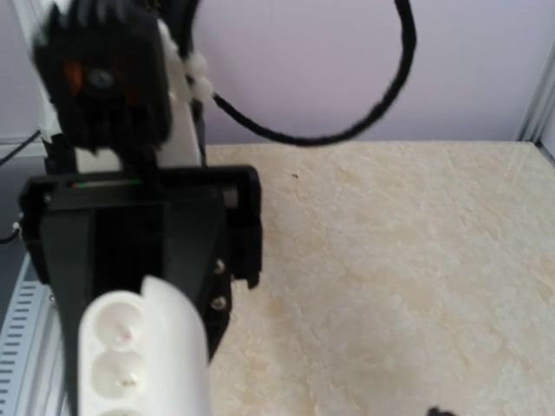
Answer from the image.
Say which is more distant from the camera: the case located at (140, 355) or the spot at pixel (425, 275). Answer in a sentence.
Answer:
From the camera's viewpoint, the farther of the case located at (140, 355) and the spot at pixel (425, 275) is the spot at pixel (425, 275).
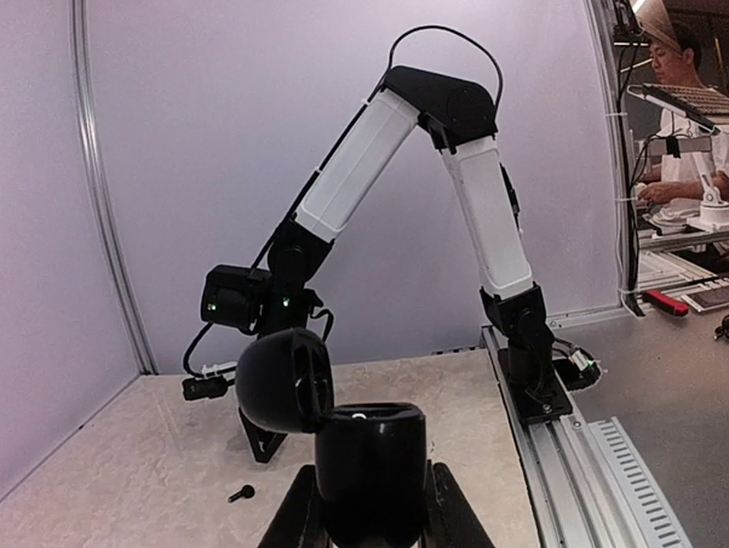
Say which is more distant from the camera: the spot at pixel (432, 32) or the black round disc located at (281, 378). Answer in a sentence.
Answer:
From the camera's viewpoint, the farther of the spot at pixel (432, 32) and the black round disc located at (281, 378) is the spot at pixel (432, 32).
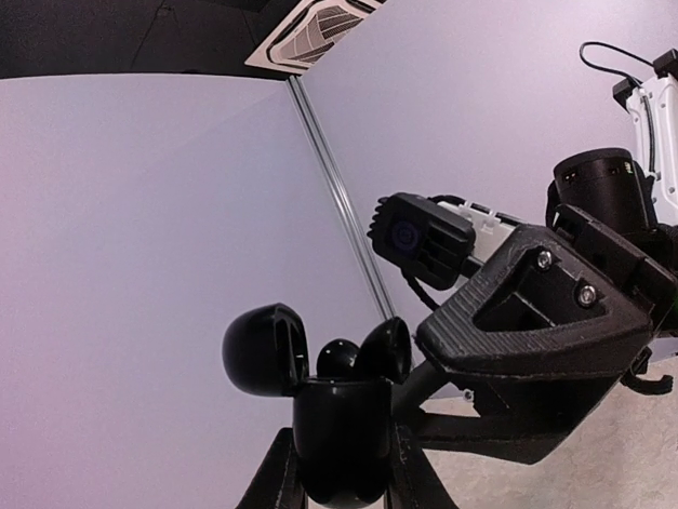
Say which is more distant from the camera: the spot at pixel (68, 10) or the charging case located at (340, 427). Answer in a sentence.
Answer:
From the camera's viewpoint, the farther of the spot at pixel (68, 10) and the charging case located at (340, 427) is the spot at pixel (68, 10).
